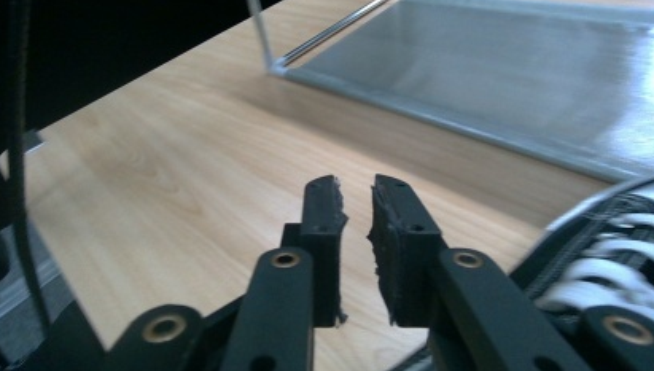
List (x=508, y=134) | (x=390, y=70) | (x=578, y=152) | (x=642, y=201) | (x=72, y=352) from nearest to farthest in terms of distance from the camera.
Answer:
(x=642, y=201) < (x=72, y=352) < (x=578, y=152) < (x=508, y=134) < (x=390, y=70)

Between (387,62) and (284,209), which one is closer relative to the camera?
(284,209)

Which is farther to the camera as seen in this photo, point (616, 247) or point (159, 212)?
point (159, 212)

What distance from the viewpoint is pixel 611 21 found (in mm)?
363

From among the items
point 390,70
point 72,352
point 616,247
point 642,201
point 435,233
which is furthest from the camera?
point 390,70

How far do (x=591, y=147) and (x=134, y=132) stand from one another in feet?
1.40

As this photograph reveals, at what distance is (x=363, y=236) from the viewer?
235 mm

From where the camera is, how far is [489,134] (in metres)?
0.27

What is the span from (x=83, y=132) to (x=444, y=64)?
416mm

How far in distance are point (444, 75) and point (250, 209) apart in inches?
9.18

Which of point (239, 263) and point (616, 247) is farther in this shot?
point (239, 263)

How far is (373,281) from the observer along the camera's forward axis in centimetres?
21.1

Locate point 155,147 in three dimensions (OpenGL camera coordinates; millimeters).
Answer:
(-177, 39, -354)

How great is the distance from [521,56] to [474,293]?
36.6 centimetres

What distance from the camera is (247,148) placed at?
12.79 inches

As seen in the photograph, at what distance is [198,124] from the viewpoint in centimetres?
36.9

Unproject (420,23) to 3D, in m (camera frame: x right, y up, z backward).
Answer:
(0.119, 0.206, -0.437)

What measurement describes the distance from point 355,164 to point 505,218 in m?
0.12

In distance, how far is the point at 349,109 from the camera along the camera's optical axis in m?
0.34

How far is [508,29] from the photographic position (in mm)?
388

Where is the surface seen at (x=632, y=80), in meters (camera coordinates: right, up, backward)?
(0.261, 0.090, -0.294)

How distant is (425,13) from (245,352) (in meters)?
0.50

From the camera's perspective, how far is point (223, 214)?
10.70 inches
